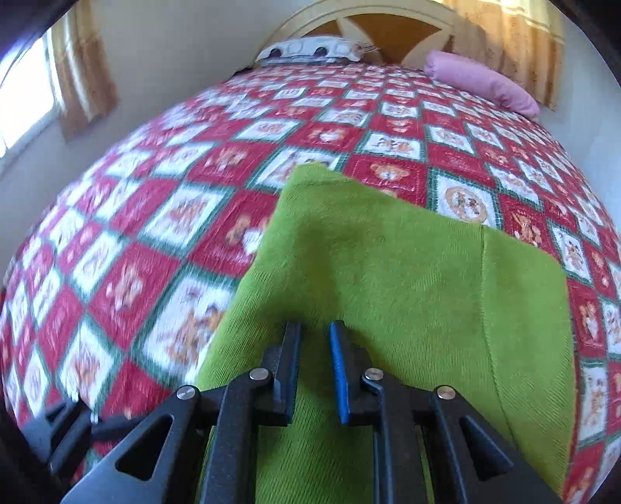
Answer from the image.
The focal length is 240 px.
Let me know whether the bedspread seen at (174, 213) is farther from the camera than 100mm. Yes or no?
yes
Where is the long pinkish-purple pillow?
It is on the bed, on the right side near the headboard.
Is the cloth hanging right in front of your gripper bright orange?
No, the cloth in front of my gripper is green.
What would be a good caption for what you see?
A black two-fingered gripper at a piece of green cloth in front of a bed with a red and white checked bedspread.
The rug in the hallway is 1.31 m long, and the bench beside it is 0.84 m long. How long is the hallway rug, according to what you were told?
The hallway rug is 1.31 m long.
